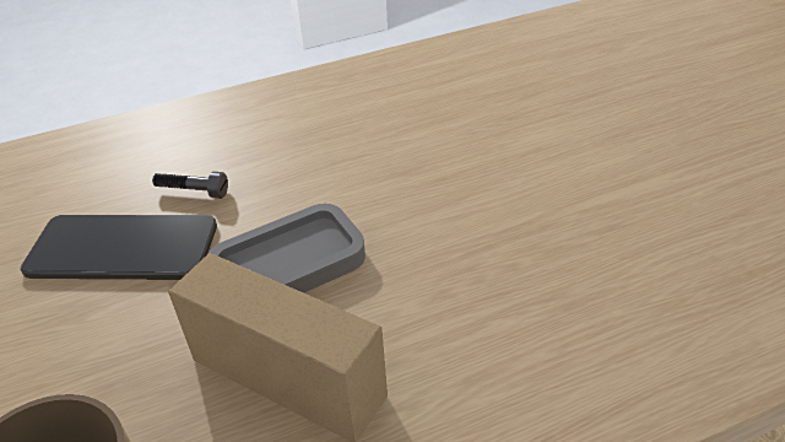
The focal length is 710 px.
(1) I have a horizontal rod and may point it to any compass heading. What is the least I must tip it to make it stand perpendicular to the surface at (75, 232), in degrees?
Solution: approximately 90°
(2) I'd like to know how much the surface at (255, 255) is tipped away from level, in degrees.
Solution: approximately 0°
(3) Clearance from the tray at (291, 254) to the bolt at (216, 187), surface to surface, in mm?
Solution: approximately 64 mm
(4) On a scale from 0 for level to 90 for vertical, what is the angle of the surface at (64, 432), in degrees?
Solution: approximately 90°
